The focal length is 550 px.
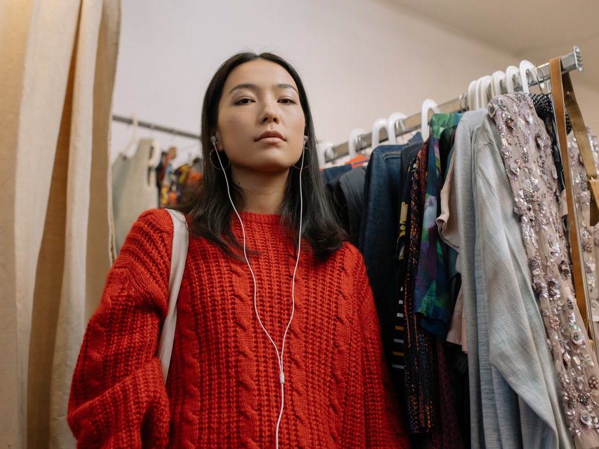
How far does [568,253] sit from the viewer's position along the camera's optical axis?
3.89 feet

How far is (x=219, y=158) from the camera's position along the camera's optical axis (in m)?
1.25

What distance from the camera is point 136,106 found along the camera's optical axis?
7.35 ft

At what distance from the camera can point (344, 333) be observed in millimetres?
1115

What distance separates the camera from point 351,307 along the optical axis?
115 cm

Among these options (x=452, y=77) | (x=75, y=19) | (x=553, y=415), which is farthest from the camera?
(x=452, y=77)

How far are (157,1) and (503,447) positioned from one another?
2153mm

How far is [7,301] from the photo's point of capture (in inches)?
43.3

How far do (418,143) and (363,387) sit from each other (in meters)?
0.61

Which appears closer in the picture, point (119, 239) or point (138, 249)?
point (138, 249)

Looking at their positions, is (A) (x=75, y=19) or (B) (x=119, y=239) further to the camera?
(B) (x=119, y=239)

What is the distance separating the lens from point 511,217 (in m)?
1.04

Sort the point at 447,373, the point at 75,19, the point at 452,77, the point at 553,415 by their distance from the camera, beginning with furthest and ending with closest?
the point at 452,77 → the point at 75,19 → the point at 447,373 → the point at 553,415

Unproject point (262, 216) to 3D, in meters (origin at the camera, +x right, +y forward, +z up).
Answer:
(-0.08, 1.19, 0.02)

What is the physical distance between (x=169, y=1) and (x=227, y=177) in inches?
57.6

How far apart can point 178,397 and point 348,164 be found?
35.0 inches

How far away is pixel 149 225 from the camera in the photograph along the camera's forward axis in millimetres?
1063

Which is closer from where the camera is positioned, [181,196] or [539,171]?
[539,171]

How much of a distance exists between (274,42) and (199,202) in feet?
5.22

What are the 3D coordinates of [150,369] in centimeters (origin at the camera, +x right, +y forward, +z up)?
(-25, 94, -25)

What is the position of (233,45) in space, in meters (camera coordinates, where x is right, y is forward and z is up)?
(-0.30, 2.48, 0.80)

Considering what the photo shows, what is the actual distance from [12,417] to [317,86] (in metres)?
2.00

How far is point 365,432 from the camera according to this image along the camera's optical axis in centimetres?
108
